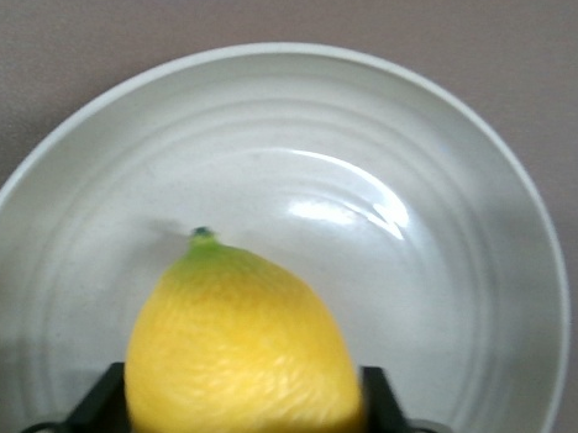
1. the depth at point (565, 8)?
Looks like 7.2 inches.
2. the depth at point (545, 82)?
Looks like 7.3 inches.
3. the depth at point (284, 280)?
Looks like 4.9 inches.
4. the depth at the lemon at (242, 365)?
Looks like 4.2 inches.
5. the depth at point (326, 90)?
Looks like 6.0 inches.
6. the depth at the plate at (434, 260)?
Looks like 6.8 inches.
